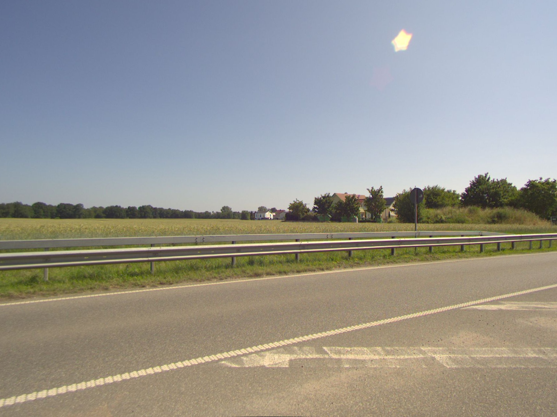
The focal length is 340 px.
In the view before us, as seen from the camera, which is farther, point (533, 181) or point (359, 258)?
point (533, 181)

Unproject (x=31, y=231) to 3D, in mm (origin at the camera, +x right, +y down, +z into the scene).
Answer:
(-9185, 809, 12545)

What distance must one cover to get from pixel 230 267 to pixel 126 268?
7.74 feet

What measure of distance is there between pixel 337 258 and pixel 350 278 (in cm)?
206

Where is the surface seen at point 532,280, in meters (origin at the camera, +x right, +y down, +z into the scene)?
(5.63, 1.54, 7.71)

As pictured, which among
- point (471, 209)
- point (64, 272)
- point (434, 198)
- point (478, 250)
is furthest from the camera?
point (434, 198)

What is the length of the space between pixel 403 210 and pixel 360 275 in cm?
6418

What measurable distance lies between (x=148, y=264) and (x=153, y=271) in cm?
155

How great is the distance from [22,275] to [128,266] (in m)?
2.09

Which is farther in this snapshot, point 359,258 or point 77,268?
point 359,258

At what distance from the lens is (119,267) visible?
7898mm

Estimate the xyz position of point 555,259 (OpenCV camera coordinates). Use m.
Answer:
(9.03, 1.61, 11.33)

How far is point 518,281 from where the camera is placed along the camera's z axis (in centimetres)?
750

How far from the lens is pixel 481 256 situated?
39.0ft

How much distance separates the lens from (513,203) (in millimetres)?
62728

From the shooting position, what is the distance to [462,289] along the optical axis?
6.66 meters

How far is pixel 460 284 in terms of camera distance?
23.3 feet

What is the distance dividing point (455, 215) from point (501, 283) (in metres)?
59.8

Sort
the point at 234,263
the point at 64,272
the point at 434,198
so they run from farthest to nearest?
1. the point at 434,198
2. the point at 234,263
3. the point at 64,272

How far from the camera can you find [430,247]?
12840mm

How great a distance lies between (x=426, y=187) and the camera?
259 feet

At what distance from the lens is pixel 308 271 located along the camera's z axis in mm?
8336

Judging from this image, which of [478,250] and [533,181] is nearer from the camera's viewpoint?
[478,250]
